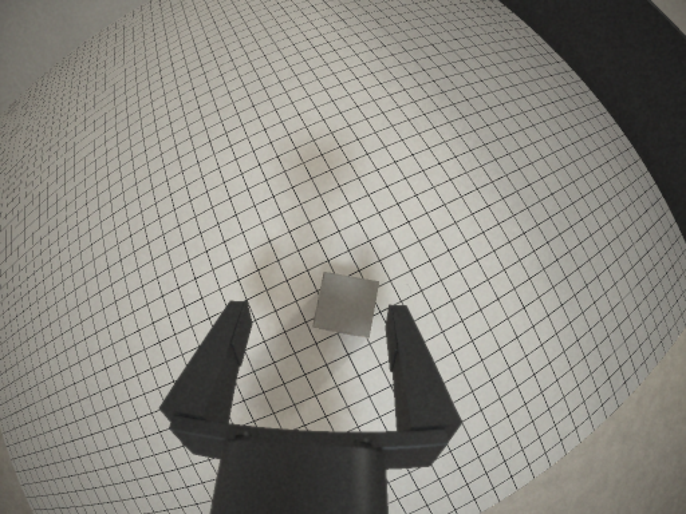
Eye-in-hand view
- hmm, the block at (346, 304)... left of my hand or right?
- right
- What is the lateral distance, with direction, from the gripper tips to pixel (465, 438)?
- right: 12.4 cm
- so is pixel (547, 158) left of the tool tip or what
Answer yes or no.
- no
